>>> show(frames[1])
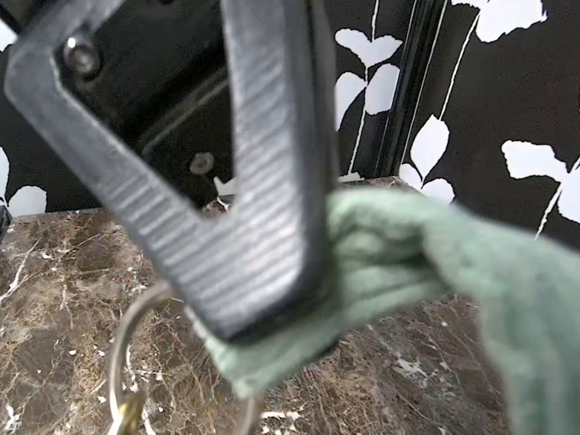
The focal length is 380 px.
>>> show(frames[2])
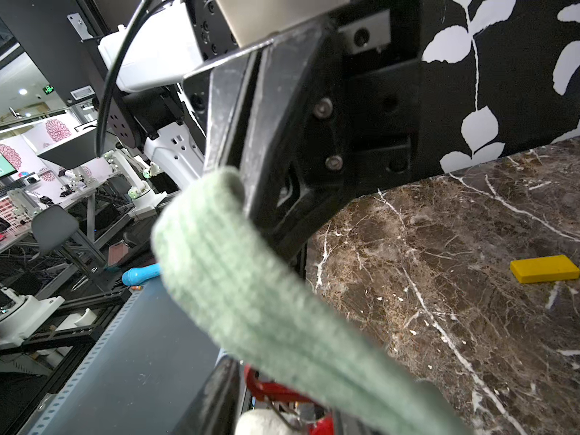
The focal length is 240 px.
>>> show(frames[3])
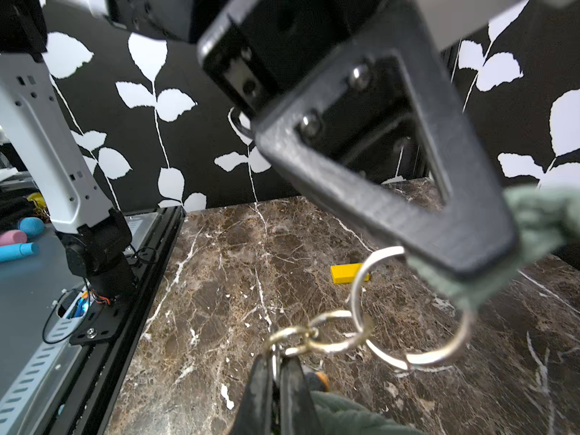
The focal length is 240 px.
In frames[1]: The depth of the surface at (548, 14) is 563 millimeters.
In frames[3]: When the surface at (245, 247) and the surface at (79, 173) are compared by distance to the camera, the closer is the surface at (79, 173).
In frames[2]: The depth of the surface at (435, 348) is 315 millimeters.
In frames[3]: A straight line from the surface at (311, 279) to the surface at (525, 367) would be 279 millimeters long.
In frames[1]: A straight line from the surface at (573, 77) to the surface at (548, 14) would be 80 millimeters long.
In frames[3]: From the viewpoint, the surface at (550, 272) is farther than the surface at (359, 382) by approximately 130 millimeters.
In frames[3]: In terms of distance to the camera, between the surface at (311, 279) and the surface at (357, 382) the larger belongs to the surface at (311, 279).
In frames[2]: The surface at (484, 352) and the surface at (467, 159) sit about 485 millimeters from each other.
